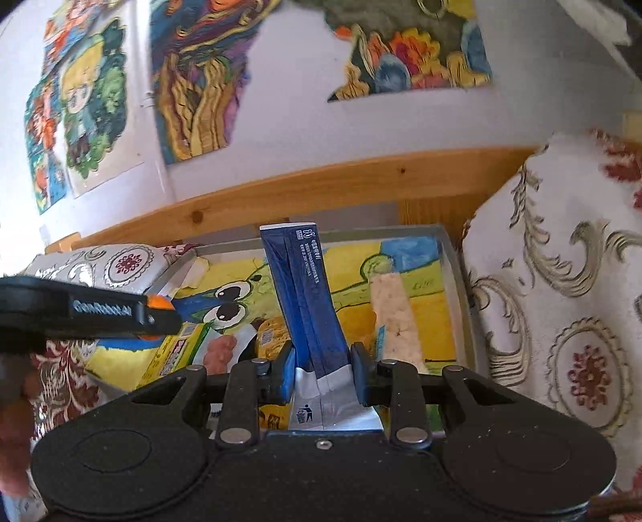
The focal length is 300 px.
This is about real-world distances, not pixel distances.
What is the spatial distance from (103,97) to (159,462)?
657 millimetres

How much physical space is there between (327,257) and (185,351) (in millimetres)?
191

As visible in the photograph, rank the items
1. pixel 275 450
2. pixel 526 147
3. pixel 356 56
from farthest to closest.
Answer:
pixel 356 56 → pixel 526 147 → pixel 275 450

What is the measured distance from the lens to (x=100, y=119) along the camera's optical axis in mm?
408

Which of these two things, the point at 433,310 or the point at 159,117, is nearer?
the point at 433,310

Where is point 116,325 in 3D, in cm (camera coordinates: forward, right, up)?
(10.3, -8.8, -2.0)

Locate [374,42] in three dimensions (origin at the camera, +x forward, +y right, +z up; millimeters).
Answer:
(312, 68, 317)

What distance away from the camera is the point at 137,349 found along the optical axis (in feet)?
0.92

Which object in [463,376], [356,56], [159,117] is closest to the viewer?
[463,376]

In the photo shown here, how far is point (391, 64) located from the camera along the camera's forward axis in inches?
12.75

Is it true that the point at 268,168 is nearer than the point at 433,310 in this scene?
No

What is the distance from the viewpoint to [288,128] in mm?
387

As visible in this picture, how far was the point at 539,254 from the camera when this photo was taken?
0.19m

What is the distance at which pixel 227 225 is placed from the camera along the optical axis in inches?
15.39

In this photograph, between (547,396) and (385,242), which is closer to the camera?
(547,396)

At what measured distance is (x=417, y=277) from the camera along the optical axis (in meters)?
0.29

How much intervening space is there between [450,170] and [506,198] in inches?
3.64

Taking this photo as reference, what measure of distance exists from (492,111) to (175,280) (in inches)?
19.60

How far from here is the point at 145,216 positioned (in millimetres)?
408

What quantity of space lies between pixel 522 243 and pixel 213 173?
1.399 ft

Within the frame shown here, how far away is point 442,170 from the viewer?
312mm

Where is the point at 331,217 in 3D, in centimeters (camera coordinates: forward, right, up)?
(36.3, 0.8, 7.2)

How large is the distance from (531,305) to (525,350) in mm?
38
